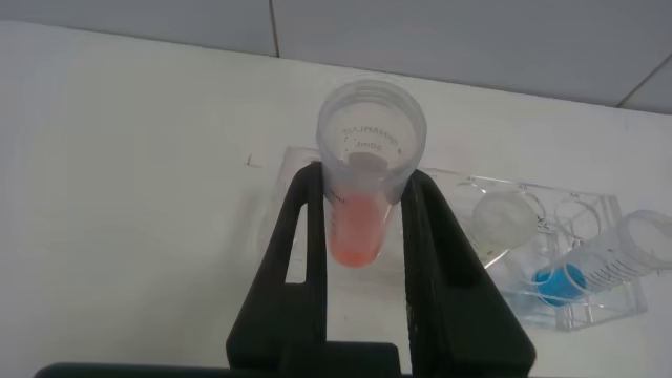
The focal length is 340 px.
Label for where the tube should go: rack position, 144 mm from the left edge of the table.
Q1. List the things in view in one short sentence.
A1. A black gripper, a tube with red-pink contents, a clear rack, a tube with blue contents and another clear tube are on or above a white surface.

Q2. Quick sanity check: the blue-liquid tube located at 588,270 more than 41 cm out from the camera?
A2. no

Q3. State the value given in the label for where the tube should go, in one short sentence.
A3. The label gives a value of 144 mm.

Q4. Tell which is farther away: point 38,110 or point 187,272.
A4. point 38,110

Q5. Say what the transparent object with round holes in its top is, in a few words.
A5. A clear tube rack

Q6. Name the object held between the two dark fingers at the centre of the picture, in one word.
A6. Tube

